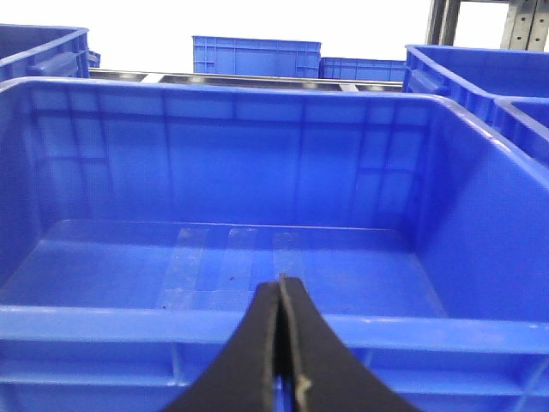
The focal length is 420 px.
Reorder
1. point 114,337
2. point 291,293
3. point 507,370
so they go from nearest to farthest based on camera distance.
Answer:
point 291,293 → point 114,337 → point 507,370

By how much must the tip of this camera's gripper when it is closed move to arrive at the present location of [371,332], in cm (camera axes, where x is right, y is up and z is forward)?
(3.2, -1.6, 3.0)

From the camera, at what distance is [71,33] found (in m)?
0.60

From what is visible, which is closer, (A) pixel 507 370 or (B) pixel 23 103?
(A) pixel 507 370

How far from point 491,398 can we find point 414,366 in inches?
1.50

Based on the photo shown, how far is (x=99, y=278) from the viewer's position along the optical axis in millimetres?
382

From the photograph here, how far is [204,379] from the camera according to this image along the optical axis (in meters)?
0.07

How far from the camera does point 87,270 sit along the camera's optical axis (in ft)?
1.29

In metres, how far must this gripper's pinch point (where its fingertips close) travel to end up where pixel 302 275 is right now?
0.29

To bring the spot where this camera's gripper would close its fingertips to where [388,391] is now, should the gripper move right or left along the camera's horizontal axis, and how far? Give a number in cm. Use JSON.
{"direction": "right", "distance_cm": 1.6}

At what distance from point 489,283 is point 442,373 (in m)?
0.17

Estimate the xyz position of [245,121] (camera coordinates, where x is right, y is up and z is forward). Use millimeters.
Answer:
(-31, 74, 410)

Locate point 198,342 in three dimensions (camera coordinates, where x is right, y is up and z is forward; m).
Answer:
(-0.027, -0.049, 0.142)

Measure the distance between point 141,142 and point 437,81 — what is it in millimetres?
366

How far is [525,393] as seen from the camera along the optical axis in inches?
6.36

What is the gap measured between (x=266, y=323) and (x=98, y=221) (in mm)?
422

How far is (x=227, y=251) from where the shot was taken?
42.9cm

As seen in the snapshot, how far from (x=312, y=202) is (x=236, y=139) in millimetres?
108

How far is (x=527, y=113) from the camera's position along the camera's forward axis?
1.336 feet

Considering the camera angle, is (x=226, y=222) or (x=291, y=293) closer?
(x=291, y=293)

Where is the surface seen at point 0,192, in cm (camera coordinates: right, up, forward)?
(-23.9, 0.4, 36.5)

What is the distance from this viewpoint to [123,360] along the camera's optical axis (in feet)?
0.51

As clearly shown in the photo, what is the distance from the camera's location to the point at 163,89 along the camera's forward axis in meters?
0.40

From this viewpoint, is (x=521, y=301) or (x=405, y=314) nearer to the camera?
(x=521, y=301)

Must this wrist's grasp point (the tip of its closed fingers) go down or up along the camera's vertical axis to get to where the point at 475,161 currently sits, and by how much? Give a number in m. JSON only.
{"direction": "up", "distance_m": 0.060}

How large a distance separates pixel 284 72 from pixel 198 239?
789 mm

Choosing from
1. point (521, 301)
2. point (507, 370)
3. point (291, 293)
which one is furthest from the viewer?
point (521, 301)
